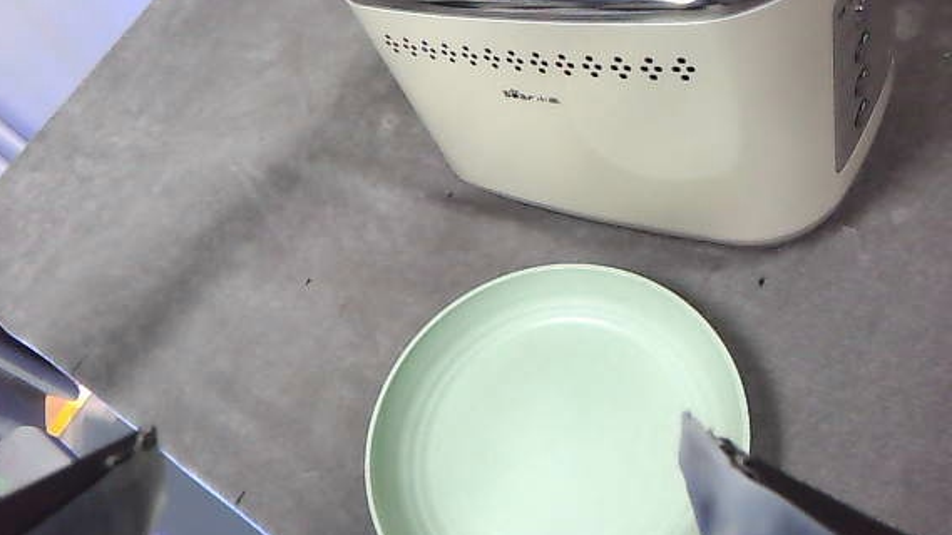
The way the plate at pixel (529, 505) must go, vertically in the frame, to land at the toaster is up.
If the robot picked up the plate at pixel (529, 505), it would carry it to the toaster by moving it to the right in the frame.
